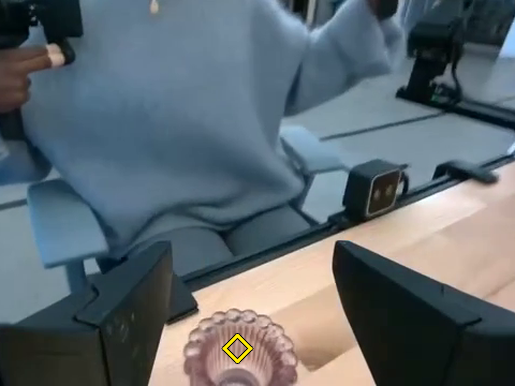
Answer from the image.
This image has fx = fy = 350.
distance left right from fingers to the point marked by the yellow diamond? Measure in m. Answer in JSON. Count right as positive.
{"right_m": -0.003}
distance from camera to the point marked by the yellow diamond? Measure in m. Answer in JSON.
{"estimate_m": 0.122}
